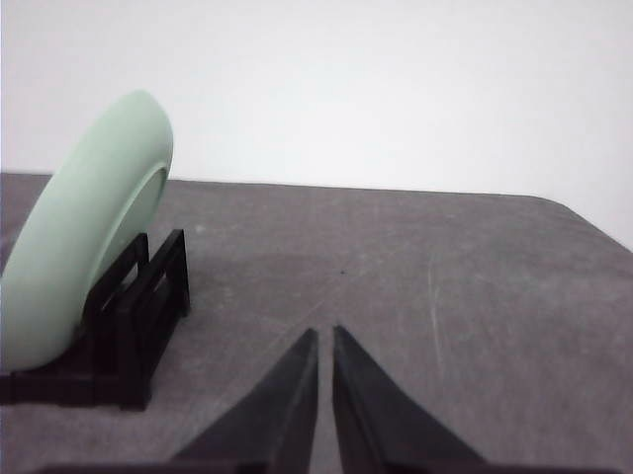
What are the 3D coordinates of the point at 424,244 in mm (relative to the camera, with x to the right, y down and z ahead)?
(124, 11, 558)

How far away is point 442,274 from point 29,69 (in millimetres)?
654

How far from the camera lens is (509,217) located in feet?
2.171

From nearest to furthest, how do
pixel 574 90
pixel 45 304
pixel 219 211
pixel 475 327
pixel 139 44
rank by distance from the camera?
pixel 45 304, pixel 475 327, pixel 219 211, pixel 139 44, pixel 574 90

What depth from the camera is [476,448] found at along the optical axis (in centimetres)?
28.2

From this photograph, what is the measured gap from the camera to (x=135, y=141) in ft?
0.828

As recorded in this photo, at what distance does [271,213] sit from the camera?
0.618 meters

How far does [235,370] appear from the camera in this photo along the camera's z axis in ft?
1.093

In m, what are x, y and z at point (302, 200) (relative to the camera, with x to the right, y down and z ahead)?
(-0.034, -0.053, 0.671)

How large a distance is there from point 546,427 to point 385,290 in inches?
7.40

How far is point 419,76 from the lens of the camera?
67.7 cm

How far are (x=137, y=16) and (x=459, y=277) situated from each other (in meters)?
0.562

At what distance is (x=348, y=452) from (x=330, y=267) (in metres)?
0.396

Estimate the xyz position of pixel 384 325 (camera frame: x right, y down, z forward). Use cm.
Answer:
(5.3, 8.0, 39.7)

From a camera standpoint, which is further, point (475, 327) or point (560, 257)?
point (560, 257)

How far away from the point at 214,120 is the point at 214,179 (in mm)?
94

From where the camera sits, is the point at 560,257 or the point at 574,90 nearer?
the point at 560,257

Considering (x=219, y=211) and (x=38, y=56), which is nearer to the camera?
(x=219, y=211)

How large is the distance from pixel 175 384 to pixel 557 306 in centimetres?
36.0

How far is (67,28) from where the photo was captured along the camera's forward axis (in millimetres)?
637

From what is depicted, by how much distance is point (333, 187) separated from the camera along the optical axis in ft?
2.434

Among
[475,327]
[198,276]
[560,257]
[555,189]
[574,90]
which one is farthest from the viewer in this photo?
[555,189]

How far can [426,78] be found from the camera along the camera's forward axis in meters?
0.679
